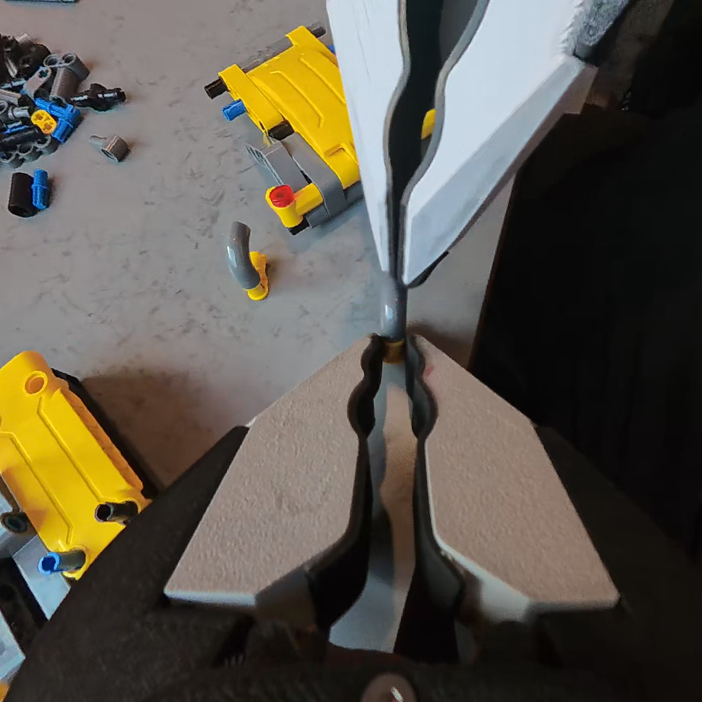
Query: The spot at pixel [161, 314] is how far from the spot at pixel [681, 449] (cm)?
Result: 23.7 cm
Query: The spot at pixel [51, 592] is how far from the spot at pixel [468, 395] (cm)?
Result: 11.1 cm
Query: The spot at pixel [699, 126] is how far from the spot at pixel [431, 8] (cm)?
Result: 24.8 cm
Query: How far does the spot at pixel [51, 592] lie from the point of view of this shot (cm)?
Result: 11.5 cm
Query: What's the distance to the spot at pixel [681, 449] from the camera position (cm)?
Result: 20.3 cm
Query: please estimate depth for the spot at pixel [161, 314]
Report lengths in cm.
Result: 17.9 cm
